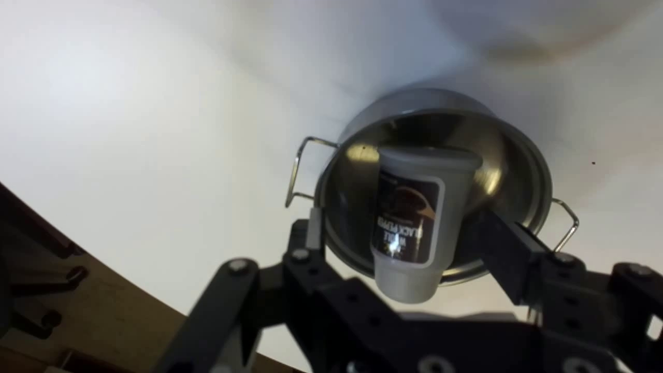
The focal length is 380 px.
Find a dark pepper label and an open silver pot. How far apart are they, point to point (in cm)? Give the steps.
Dark pepper label: at (406, 217), depth ≈ 15.9 cm
Open silver pot: at (541, 178), depth ≈ 15.0 cm
Difference across the image ≈ 5.4 cm
Depth difference = 15.9 − 15.0 = 0.9 cm
Total distance = √(difference across the image² + depth difference²) = √(5.4² + 0.9²) = 5.5 cm
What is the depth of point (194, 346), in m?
0.084
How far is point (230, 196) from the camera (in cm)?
21.8
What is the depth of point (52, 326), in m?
1.480
